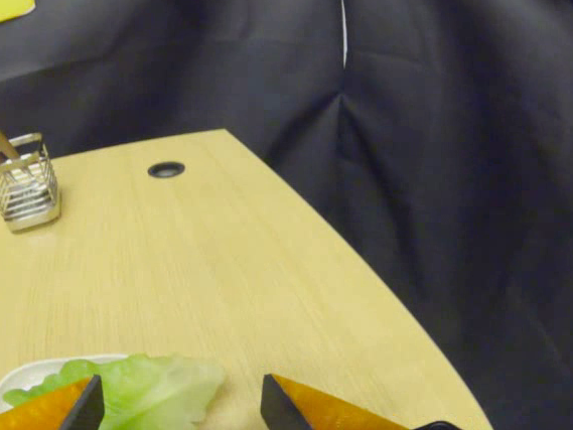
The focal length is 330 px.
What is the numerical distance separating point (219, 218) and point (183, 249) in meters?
0.067

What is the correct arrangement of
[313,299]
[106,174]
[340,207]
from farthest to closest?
[340,207]
[106,174]
[313,299]

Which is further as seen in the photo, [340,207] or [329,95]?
[340,207]

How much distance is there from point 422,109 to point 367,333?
0.511m

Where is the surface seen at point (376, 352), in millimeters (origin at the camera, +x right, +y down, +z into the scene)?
(77, 117, 225)

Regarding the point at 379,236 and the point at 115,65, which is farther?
the point at 379,236

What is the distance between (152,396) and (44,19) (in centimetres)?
76.6

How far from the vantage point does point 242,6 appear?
1.937 feet

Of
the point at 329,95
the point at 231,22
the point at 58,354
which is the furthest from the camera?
the point at 329,95

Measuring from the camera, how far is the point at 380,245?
764 millimetres

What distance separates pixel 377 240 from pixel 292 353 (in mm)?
600

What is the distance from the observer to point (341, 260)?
1.035 feet

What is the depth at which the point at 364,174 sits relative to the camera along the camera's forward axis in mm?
762

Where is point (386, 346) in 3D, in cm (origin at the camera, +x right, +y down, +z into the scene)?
(8.7, 11.4, 23.1)

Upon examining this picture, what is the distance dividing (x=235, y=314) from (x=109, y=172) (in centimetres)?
32.9

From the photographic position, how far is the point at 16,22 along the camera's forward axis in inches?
14.64

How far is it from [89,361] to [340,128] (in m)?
0.766

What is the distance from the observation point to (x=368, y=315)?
0.845 ft

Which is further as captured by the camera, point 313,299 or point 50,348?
point 313,299

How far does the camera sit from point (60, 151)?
58.5 cm

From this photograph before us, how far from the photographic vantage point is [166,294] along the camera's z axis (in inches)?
9.77

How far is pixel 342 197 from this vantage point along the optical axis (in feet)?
2.790

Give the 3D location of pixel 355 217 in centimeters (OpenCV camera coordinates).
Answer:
(18.1, 0.4, 82.5)
